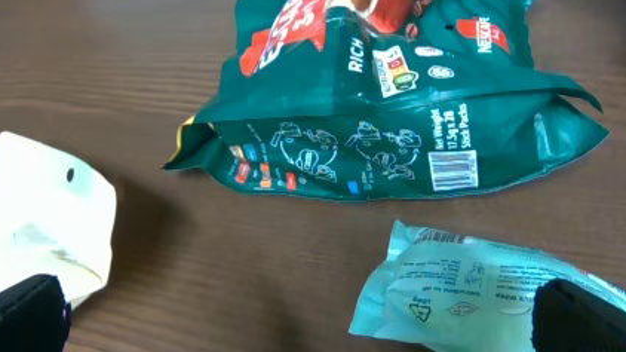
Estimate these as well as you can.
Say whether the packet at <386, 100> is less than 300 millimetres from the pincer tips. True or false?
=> true
